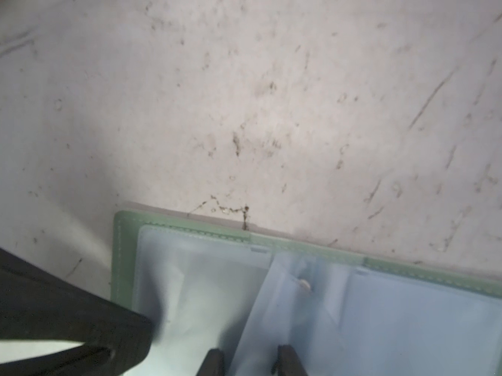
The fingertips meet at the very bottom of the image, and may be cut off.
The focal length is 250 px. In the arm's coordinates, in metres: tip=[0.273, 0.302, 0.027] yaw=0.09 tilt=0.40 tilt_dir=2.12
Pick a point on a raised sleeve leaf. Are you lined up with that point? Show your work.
Raised sleeve leaf: pixel (256, 310)
Going straight down, the gripper lands at: (252, 353)
Offset right in the image ≈ 0.002 m
Offset up in the image ≈ 0.017 m
Image right, in the arm's axes = (cos(yaw), sin(yaw)) = (cos(0.09), sin(0.09)) = (0.996, 0.090)
Image up, in the arm's axes = (-sin(yaw), cos(yaw)) = (-0.090, 0.996)
Move = offset right × image right + offset up × image up = 0.002 × (0.996, 0.090) + 0.017 × (-0.090, 0.996) = (0.000, 0.017) m
Target = tip + move = (0.273, 0.302) + (0.000, 0.017) = (0.273, 0.319) m
Distance to move = √(0.000² + 0.017²) = 0.017 m
Lined up (within 0.02 m)? 0.017 < 0.02, so yes
